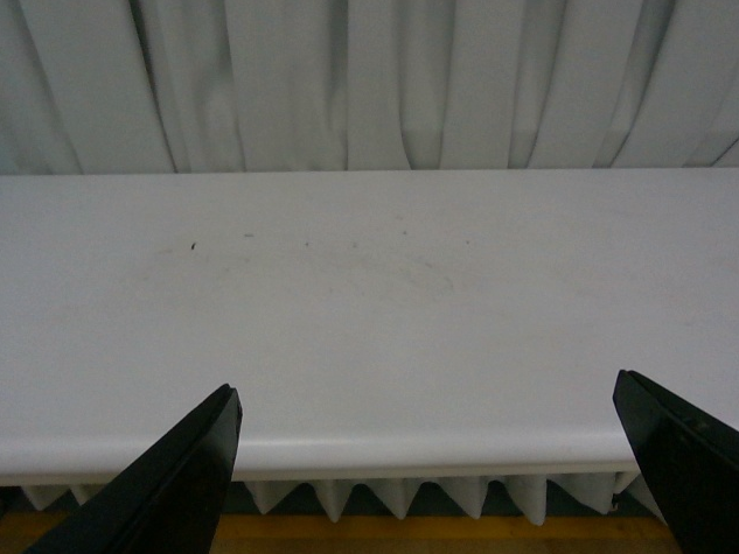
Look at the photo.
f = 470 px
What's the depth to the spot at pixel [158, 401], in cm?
34.3 centimeters
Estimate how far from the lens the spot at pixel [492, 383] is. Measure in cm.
35.7 centimeters
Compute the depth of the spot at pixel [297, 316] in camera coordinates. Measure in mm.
424 millimeters
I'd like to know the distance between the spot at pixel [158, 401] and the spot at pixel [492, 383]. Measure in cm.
25.2 centimeters
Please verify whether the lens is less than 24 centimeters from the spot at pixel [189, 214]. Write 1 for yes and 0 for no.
0
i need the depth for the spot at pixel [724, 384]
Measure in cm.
35.7 centimeters
